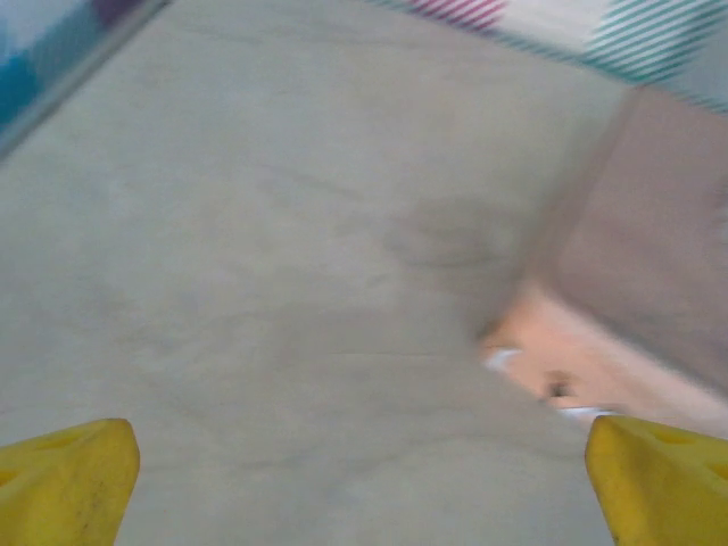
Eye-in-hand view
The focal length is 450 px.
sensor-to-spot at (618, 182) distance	22.1 centimetres
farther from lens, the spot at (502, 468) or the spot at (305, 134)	the spot at (305, 134)
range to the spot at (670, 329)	18.3 centimetres
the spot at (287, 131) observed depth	33.5 centimetres
